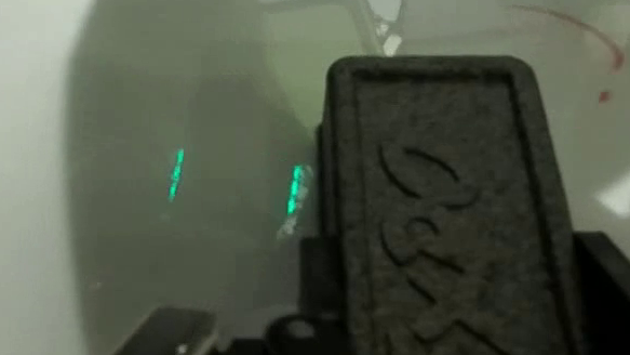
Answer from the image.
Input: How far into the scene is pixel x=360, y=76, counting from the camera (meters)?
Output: Roughly 0.183 meters.
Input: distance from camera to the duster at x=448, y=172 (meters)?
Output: Roughly 0.167 meters.
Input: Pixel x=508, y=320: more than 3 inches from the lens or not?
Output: Yes.
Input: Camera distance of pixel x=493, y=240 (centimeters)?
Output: Roughly 15.6 centimeters.
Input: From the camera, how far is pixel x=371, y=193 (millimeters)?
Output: Roughly 162 millimeters.
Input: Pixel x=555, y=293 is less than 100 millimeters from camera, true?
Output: No.
